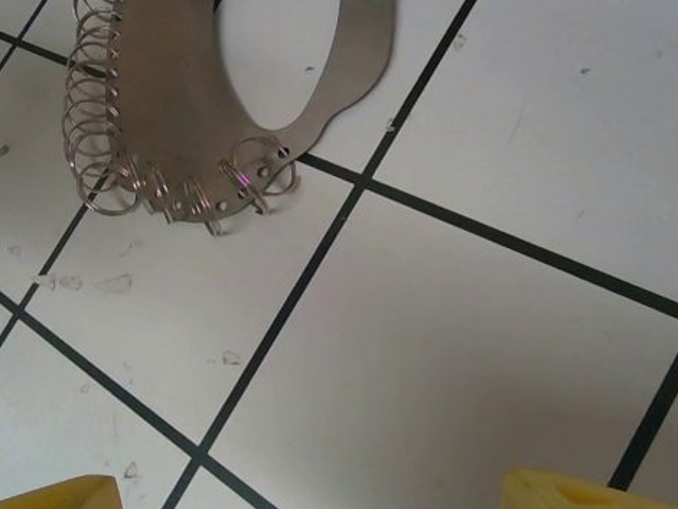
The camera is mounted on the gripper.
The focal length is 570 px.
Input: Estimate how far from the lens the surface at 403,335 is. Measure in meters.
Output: About 0.164 meters from the camera.
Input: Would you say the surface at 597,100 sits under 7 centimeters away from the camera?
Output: No.
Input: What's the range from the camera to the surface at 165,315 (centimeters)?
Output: About 19.0 centimeters from the camera.
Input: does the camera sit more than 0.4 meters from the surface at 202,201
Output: No.
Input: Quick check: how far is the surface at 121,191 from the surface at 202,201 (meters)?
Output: Estimated: 0.039 meters.
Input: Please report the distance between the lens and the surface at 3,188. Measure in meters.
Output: 0.237 meters.
